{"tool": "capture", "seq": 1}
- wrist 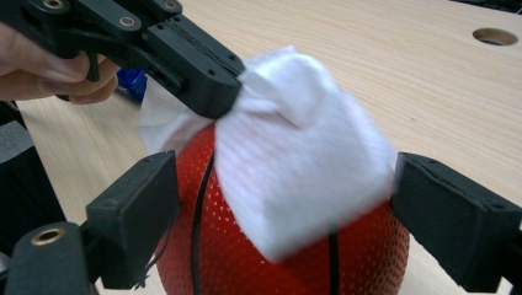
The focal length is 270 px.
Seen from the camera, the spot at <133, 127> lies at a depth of 297 mm.
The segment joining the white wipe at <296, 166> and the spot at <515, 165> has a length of 238 mm.
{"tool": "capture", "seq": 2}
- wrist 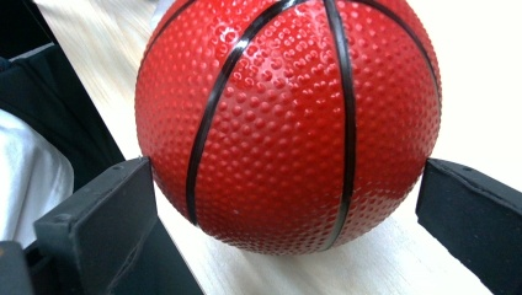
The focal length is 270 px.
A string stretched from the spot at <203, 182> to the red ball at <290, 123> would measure 28 mm.
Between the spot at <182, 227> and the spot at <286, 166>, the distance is 121 mm.
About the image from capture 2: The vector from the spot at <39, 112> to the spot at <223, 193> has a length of 381 mm.
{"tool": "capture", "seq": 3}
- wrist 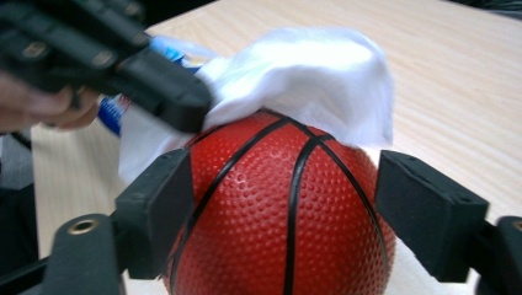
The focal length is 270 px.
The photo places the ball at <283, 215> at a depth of 88 mm.
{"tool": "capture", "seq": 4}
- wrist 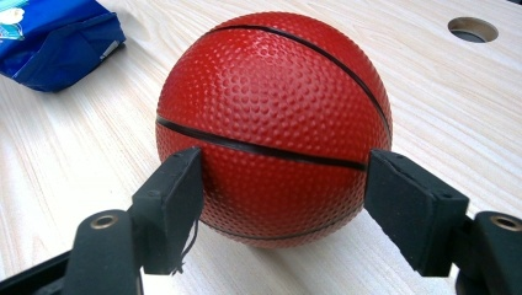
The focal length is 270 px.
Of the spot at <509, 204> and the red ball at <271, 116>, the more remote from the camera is the spot at <509, 204>.
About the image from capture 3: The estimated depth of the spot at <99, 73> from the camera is 110 mm.
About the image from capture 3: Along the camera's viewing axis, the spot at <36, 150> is 306 mm out.
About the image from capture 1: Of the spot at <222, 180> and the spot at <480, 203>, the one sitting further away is the spot at <222, 180>.
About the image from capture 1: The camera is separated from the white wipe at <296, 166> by 97 mm.
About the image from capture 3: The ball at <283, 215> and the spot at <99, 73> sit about 94 mm from each other.
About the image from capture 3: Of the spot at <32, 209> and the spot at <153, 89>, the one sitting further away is the spot at <32, 209>.
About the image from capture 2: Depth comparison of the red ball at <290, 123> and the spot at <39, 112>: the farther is the spot at <39, 112>.
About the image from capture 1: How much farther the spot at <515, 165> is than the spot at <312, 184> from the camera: 129 mm.
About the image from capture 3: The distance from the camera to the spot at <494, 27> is 353 mm.
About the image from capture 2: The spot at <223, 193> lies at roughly 70 mm from the camera.
